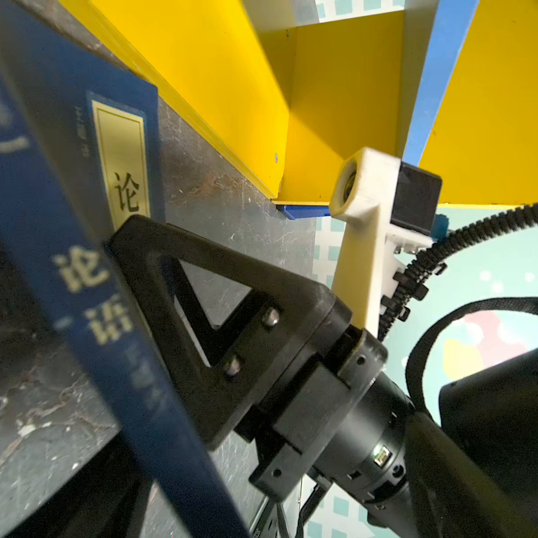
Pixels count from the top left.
offset from gripper axis to the yellow label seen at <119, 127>: Left by 72 mm / up by 77 mm.
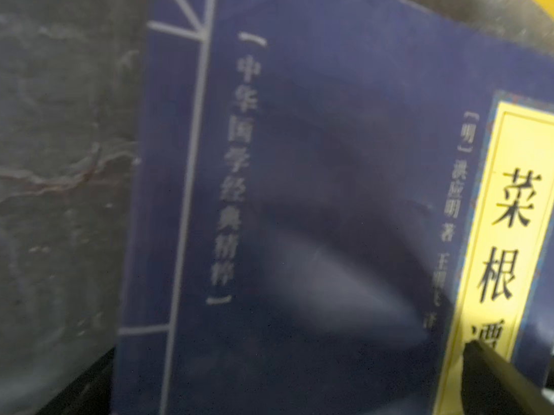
offset from gripper axis to the top book seen at <370, 153>: Right by 17 mm / up by 56 mm.
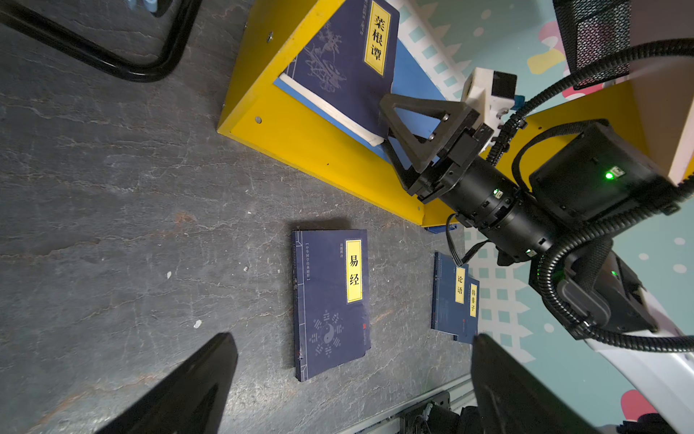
offset from gripper axis to the top navy book seen at <343, 65>: Left by 7 mm / up by 100 mm.
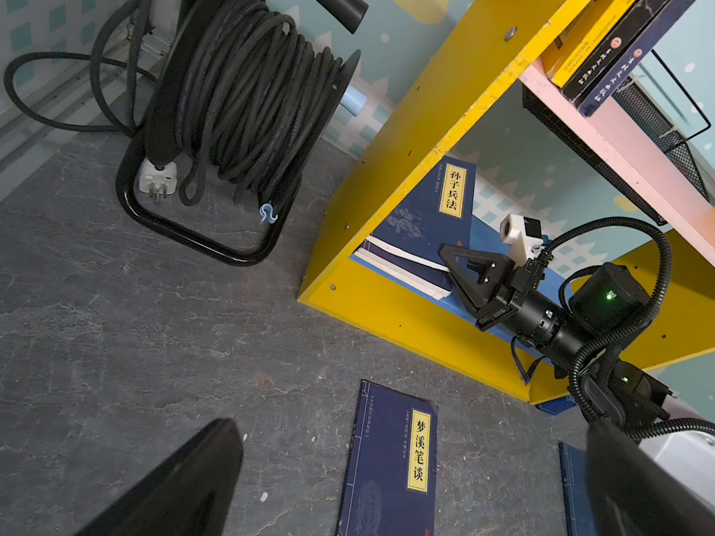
offset from gripper axis to the navy book seen at <387, 506>: Left by 25 mm / down by 383 mm.
